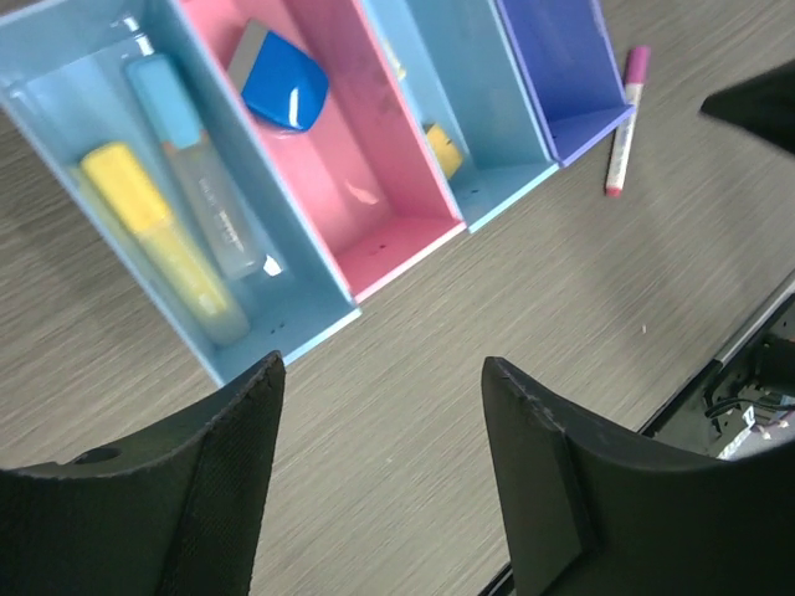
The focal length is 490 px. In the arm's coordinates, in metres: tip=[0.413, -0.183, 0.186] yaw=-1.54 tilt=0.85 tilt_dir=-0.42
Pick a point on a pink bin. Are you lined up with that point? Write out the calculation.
Pink bin: pixel (363, 174)
Going straight down, the gripper lands at: (270, 298)
Offset right in the image ≈ 0.061 m
Offset up in the image ≈ 0.075 m
Image right, in the arm's axes = (cos(yaw), sin(yaw)) = (cos(-1.54), sin(-1.54)) = (0.031, -1.000)
Image up, in the arm's axes = (-sin(yaw), cos(yaw)) = (1.000, 0.031)
Move = offset right × image right + offset up × image up = 0.061 × (0.031, -1.000) + 0.075 × (1.000, 0.031) = (0.077, -0.059) m
Goal = tip + move = (0.413, -0.183) + (0.077, -0.059) = (0.490, -0.242) m
Distance to move = √(0.077² + (-0.059)²) = 0.097 m
Lined up (within 0.02 m)? 0.097 ≥ 0.02, so no
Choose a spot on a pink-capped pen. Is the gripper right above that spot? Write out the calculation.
Pink-capped pen: pixel (639, 56)
Going straight down, the gripper lands at: (270, 298)
Offset right in the image ≈ 0.305 m
Offset up in the image ≈ 0.184 m
Image right, in the arm's axes = (cos(yaw), sin(yaw)) = (cos(-1.54), sin(-1.54)) = (0.031, -1.000)
Image up, in the arm's axes = (-sin(yaw), cos(yaw)) = (1.000, 0.031)
Move = offset right × image right + offset up × image up = 0.305 × (0.031, -1.000) + 0.184 × (1.000, 0.031) = (0.193, -0.299) m
Goal = tip + move = (0.413, -0.183) + (0.193, -0.299) = (0.606, -0.482) m
Distance to move = √(0.193² + (-0.299)²) = 0.356 m
Lined up (within 0.02 m)? 0.356 ≥ 0.02, so no
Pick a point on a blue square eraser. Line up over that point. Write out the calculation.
Blue square eraser: pixel (282, 86)
Going straight down, the gripper lands at: (270, 298)
Offset right in the image ≈ 0.005 m
Offset up in the image ≈ 0.116 m
Image right, in the arm's axes = (cos(yaw), sin(yaw)) = (cos(-1.54), sin(-1.54)) = (0.031, -1.000)
Image up, in the arm's axes = (-sin(yaw), cos(yaw)) = (1.000, 0.031)
Move = offset right × image right + offset up × image up = 0.005 × (0.031, -1.000) + 0.116 × (1.000, 0.031) = (0.116, -0.001) m
Goal = tip + move = (0.413, -0.183) + (0.116, -0.001) = (0.529, -0.184) m
Distance to move = √(0.116² + (-0.001)²) = 0.116 m
Lined up before the move (within 0.02 m)? 0.116 ≥ 0.02, so no
